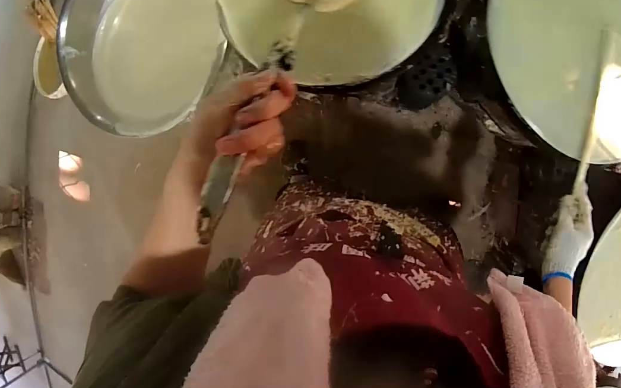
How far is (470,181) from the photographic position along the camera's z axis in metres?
1.247

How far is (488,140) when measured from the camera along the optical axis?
3.992 feet

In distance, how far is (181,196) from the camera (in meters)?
0.312

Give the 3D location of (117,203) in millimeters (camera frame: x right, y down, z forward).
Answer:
(-948, 45, 1622)

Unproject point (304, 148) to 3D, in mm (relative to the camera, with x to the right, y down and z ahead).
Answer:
(-20, -168, 1331)

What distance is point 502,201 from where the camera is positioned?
122.3 cm

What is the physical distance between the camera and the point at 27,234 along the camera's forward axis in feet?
5.794

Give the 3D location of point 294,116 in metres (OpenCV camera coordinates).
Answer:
(-0.059, -0.286, 1.330)

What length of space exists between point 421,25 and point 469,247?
101.2cm

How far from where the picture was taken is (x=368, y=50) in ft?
1.733

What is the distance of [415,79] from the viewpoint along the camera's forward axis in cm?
66.2

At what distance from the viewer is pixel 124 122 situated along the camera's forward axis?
82.8cm

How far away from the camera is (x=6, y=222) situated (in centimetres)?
169.6
